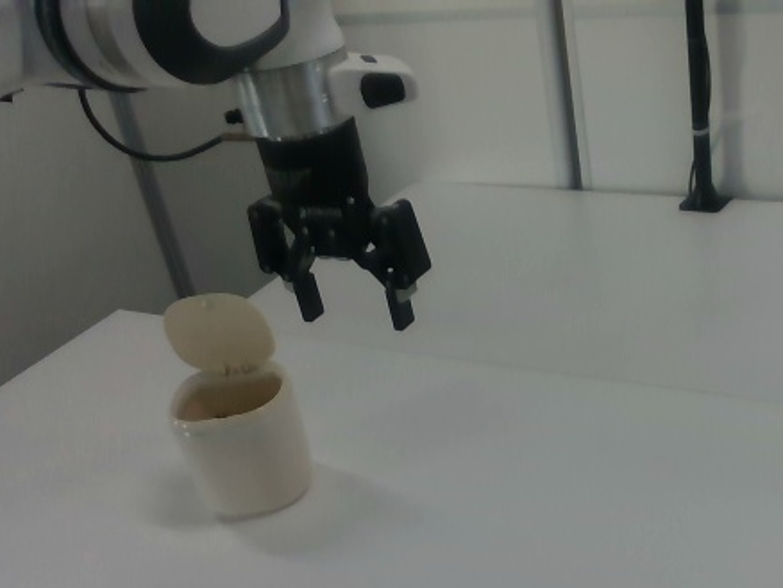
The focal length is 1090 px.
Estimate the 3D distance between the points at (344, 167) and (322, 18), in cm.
10.3
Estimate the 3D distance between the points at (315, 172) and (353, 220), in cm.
4.9
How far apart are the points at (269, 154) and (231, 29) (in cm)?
12.6
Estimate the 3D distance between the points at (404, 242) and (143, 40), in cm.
23.5
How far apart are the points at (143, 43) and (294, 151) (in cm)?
14.6
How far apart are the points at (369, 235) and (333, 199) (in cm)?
5.0
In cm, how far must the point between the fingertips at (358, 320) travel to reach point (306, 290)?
5.0
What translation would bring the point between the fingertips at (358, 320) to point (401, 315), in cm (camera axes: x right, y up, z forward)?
4.0, 0.1, -3.4
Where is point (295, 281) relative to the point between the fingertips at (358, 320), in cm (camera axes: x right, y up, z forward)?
-5.1, 3.2, -0.4
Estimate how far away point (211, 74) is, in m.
0.687
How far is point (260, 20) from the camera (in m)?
0.692
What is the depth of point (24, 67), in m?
0.702
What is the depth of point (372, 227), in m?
0.843
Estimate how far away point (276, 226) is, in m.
0.872
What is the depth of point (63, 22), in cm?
68.2
